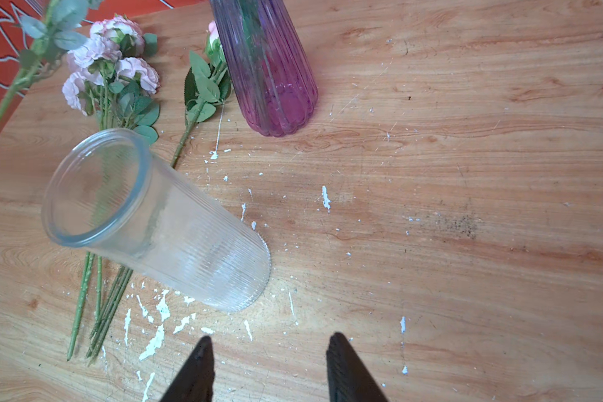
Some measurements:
Horizontal alignment with the thin green flower stem at pixel column 86, row 277 requires moving which way, left or right?
I'd say left.

How far away from the fingertips is the purple vase at pixel column 266, row 60?
I estimate 26.6 cm.

find the forward offset of the thin green flower stem at pixel column 86, row 277 from the fingertips along the tool axis
22.5 cm ahead.

